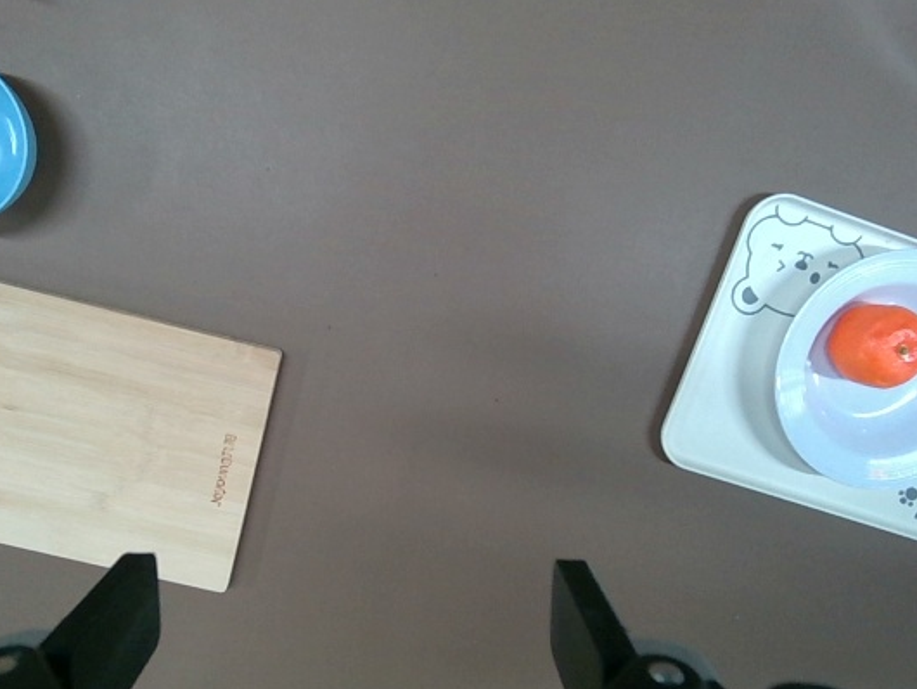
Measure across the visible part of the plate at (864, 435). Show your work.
Real span ≈ 21.5 cm
Edges: (860, 262), (860, 485)
Span in the image = 485 − 262 = 223 px
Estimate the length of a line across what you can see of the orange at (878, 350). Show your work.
Real span ≈ 7.2 cm
Edges: (878, 305), (878, 386)
Span in the image = 386 − 305 = 81 px
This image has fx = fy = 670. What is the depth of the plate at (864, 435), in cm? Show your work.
Depth = focal length × real span ÷ span in the image = 670 × 21.5 ÷ 223 = 64.6 cm
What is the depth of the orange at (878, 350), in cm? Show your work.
Depth = focal length × real span ÷ span in the image = 670 × 7.2 ÷ 81 = 59.6 cm
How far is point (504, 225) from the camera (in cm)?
59.4
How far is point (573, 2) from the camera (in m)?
0.56
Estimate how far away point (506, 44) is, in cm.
56.8
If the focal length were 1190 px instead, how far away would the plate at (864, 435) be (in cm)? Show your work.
Depth = focal length × real span ÷ span in the image = 1190 × 21.5 ÷ 223 = 114.7 cm
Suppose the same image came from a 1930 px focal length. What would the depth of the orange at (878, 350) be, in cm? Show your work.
Depth = focal length × real span ÷ span in the image = 1930 × 7.2 ÷ 81 = 171.6 cm
